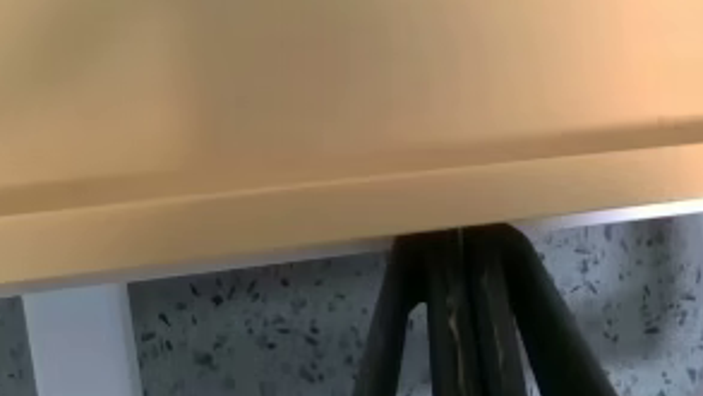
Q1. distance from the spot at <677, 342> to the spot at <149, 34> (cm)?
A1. 15.3 cm.

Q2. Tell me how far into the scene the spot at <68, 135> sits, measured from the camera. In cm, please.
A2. 9.5 cm.

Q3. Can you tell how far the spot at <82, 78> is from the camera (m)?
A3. 0.097 m.

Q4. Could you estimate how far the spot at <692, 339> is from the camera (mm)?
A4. 192 mm.

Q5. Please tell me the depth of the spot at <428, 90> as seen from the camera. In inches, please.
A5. 4.1 in.

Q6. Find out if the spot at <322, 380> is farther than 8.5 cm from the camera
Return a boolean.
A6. True

